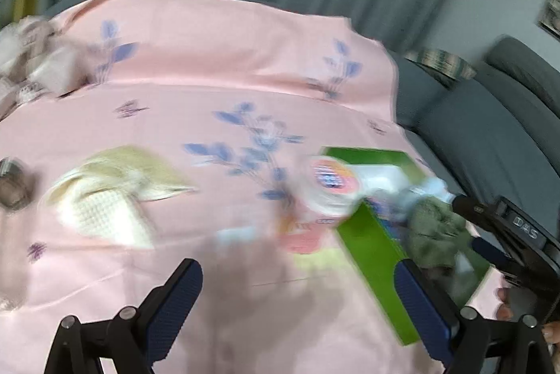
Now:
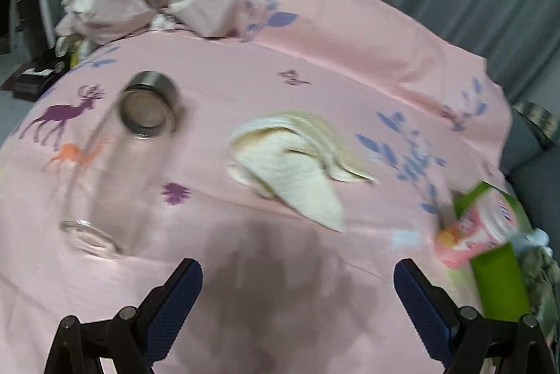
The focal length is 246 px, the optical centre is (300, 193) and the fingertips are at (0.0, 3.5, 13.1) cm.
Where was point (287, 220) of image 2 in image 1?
[108, 251]
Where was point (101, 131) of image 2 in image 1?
out of view
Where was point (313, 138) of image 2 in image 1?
[107, 174]
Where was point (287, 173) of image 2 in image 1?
[90, 213]
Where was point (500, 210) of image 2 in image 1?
[318, 180]
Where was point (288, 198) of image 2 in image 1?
[98, 233]
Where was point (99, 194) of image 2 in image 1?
out of view
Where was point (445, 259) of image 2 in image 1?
[294, 246]
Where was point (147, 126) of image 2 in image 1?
[14, 202]
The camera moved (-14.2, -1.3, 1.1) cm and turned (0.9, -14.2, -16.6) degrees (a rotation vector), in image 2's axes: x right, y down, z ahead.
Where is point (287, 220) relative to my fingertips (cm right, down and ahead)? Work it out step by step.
Same point in image 1: (108, 251)
Lens distortion: too large to triangulate
Depth ~ 22.4 cm
Right of the camera = (x - centre x) * depth / focal length = (287 - 300) * 22.4 / 246 = -1.2 cm
Down from the camera = (y - centre y) * depth / focal length = (220 - 193) * 22.4 / 246 = 2.5 cm
From the fingertips = (right, down, depth) - fingertips = (-1.2, 2.5, 22.4) - (0.0, 3.5, 13.1) = (-1.2, -1.0, 9.3) cm
Between the fingers? no
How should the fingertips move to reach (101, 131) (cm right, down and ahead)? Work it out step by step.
Same point in image 1: out of view, so can't triangulate
Depth ~ 19.1 cm
Right of the camera ~ -21.1 cm
Down from the camera ~ -6.5 cm
From the fingertips = (right, down, depth) - fingertips = (-21.1, -6.5, 19.1) - (0.0, 3.5, 13.1) = (-21.1, -10.0, 6.0) cm
Between the fingers? no
